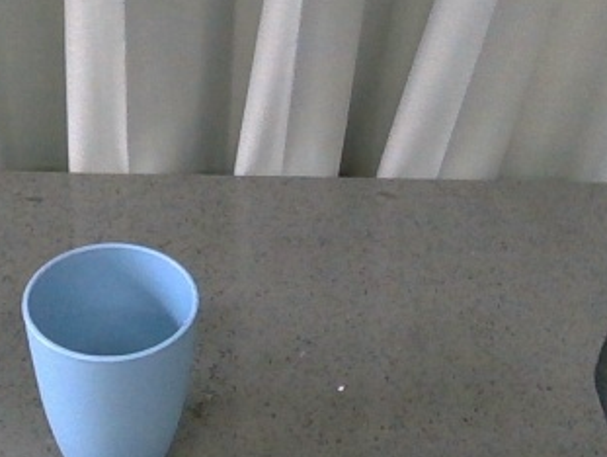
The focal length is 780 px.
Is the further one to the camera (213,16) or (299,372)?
(213,16)

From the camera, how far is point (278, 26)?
54.8 centimetres

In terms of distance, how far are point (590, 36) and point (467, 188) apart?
0.485ft

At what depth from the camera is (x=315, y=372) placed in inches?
18.35

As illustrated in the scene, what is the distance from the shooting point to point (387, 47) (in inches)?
23.98

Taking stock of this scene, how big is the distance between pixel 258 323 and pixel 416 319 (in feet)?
0.335

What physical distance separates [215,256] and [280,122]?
127 mm

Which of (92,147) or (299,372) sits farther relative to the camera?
(92,147)

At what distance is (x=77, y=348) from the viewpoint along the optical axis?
38.2 centimetres

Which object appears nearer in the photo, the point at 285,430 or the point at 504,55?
the point at 285,430

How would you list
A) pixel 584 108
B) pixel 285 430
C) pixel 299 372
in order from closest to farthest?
1. pixel 285 430
2. pixel 299 372
3. pixel 584 108

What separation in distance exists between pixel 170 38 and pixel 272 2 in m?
0.080

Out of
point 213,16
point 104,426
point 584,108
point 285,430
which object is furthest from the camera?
point 584,108

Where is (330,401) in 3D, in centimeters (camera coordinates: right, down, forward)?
(1.4, 9.7, 44.9)

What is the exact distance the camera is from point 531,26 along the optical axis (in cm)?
59.4

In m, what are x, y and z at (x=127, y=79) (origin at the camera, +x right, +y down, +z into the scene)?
(-0.129, -0.110, 0.557)

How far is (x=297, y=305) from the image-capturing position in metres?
0.514

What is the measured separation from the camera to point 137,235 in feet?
1.818

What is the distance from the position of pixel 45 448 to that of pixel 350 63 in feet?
1.135

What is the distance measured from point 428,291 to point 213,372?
16.7 centimetres

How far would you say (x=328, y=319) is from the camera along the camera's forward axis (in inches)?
19.88

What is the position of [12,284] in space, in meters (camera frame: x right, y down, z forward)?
(-0.191, 0.037, 0.493)

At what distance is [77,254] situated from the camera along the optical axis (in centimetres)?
36.2
